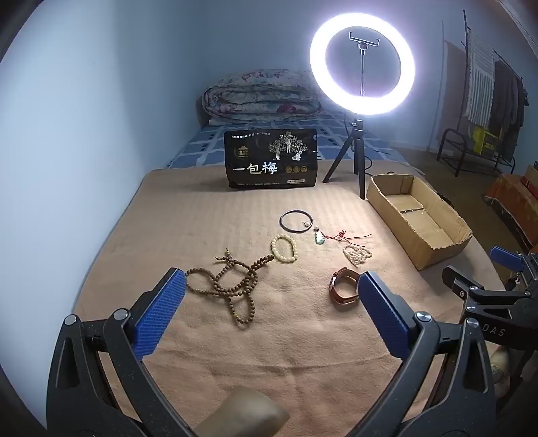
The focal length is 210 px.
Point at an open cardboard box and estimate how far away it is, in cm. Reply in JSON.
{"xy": [434, 250], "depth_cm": 26.9}
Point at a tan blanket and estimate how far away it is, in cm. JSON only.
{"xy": [269, 353], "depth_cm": 23.3}
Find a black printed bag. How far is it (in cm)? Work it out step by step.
Location: (271, 158)
Edge pixels: (224, 159), (317, 157)
Size in pixels = √((317 - 224)² + (159 - 157)²) = 93 px
Real size ≈ 23.6 cm
Depth = focal length · real size / size in pixels = 210 · 23.6 / 93 = 53.3 cm
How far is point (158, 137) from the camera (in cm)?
67.3
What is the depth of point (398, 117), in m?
1.558
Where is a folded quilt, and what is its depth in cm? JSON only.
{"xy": [262, 97], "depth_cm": 105.9}
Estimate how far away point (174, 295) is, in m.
0.093
